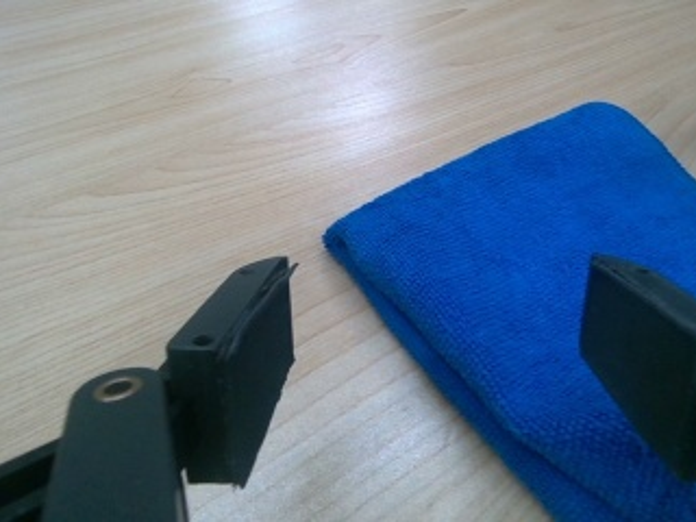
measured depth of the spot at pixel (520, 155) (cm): 19.0
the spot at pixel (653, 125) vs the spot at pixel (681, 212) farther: spot at pixel (653, 125)
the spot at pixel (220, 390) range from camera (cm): 7.1
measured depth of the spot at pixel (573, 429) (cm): 12.6
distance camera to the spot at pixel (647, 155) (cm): 19.2
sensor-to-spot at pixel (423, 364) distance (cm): 15.4
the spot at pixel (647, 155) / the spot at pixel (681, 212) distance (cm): 3.0
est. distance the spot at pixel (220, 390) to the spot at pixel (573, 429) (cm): 10.2
